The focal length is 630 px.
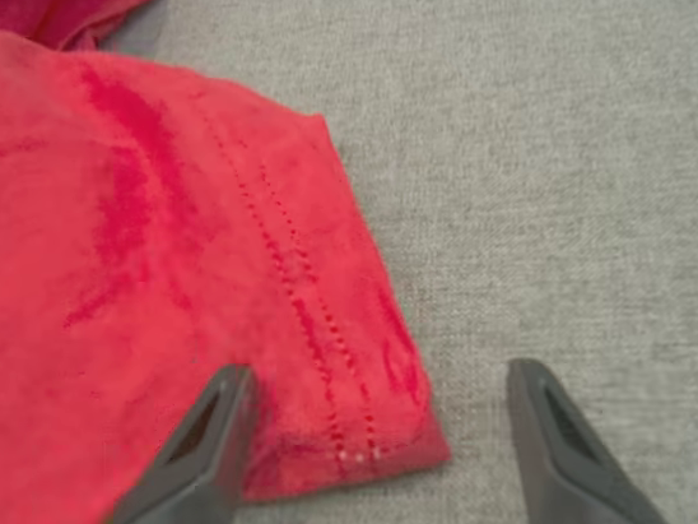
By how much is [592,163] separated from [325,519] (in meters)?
0.091

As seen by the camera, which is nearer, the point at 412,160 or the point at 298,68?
the point at 412,160

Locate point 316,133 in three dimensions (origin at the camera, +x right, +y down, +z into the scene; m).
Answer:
(-0.007, -0.027, 0.137)

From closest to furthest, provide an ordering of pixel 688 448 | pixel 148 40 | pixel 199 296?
pixel 688 448 < pixel 199 296 < pixel 148 40

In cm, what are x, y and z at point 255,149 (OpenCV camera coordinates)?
(-1.9, -2.3, 13.3)

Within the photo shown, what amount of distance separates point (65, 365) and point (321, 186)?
61 millimetres

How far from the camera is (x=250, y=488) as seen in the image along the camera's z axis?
10.3 centimetres

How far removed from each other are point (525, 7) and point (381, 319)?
4.45 inches

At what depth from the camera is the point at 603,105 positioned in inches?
5.75

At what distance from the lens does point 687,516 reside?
0.293 ft

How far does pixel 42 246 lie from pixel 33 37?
0.096 meters

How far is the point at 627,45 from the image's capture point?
158mm

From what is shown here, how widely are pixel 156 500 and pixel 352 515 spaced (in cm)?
3.7

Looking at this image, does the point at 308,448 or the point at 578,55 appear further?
the point at 578,55

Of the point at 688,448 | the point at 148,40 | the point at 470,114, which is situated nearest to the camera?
the point at 688,448

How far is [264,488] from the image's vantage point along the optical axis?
0.339 feet

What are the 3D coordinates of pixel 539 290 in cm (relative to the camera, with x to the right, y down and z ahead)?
(3.6, 0.5, 11.9)

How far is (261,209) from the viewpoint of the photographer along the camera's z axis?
0.124 meters

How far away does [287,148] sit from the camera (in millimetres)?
133

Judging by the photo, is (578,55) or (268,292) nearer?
(268,292)

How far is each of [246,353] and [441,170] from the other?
0.205ft

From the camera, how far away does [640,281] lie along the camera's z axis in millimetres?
115

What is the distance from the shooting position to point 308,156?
132 mm
